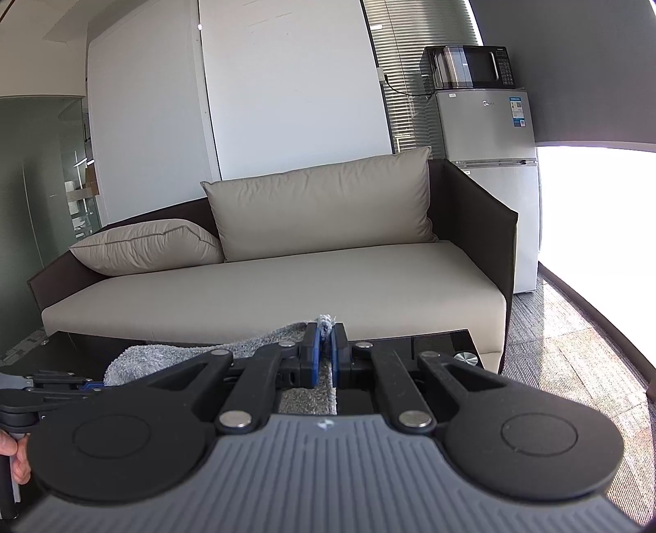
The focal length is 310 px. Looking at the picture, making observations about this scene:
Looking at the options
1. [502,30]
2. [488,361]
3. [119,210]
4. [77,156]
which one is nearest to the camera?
[488,361]

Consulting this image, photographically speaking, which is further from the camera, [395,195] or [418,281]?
[395,195]

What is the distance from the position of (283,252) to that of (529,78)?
1.405m

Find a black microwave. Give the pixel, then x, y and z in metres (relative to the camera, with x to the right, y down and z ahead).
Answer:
[469, 67], at (0.707, -0.939, 1.166)

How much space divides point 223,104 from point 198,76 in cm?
25.6

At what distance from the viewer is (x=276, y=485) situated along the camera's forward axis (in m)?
0.039

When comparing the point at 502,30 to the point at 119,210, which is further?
the point at 119,210

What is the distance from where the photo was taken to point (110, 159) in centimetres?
159.1

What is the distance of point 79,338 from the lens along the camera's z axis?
0.665 m

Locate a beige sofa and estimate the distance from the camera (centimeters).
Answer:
(279, 283), 93.1 centimeters

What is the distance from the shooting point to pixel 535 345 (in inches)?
38.36

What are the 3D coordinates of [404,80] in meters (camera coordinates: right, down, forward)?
(0.485, -1.107, 1.620)

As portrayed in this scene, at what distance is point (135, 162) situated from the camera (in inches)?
61.87

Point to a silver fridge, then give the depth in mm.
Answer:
[498, 164], 1190 mm

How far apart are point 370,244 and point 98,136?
197.4cm

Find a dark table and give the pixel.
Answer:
(434,344)

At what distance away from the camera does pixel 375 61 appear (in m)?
1.236

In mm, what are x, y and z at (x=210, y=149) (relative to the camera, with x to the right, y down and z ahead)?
(-629, -591, 1502)

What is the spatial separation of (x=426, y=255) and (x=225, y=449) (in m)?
0.972

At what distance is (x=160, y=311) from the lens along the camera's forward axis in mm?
848

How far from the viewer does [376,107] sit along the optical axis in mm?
1311
